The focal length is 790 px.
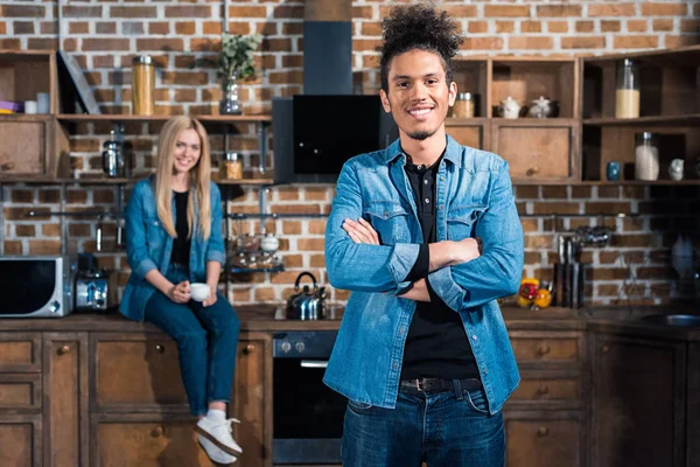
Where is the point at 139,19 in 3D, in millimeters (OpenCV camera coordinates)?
(-1033, -1050, 3863)

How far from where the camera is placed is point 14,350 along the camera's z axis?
3.35 metres

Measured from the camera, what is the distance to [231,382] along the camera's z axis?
10.5ft

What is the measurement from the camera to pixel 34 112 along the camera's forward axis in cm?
361

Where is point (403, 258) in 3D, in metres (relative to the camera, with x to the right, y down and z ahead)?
(0.11, 0.05, 1.61)

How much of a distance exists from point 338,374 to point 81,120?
255 cm

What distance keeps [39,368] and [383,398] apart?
7.46ft

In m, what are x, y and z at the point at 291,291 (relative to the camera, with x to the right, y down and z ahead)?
(-0.29, 0.29, 3.92)

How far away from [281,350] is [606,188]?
1843 mm

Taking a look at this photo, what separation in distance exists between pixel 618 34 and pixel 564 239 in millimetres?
1061

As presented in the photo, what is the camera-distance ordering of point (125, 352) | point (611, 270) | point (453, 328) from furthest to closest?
point (611, 270)
point (125, 352)
point (453, 328)

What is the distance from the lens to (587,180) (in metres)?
3.81

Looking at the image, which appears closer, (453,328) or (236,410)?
(453,328)

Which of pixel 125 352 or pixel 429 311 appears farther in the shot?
pixel 125 352

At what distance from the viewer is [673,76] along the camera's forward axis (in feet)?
12.6

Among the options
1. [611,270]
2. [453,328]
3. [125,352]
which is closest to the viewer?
[453,328]

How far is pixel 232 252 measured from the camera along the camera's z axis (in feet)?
12.6

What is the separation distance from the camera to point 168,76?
3877 millimetres

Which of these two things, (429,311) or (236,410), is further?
(236,410)

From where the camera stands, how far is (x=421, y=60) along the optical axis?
1611 mm

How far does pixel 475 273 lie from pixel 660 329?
1850mm

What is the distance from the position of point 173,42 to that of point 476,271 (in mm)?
2699

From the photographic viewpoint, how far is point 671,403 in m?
3.19
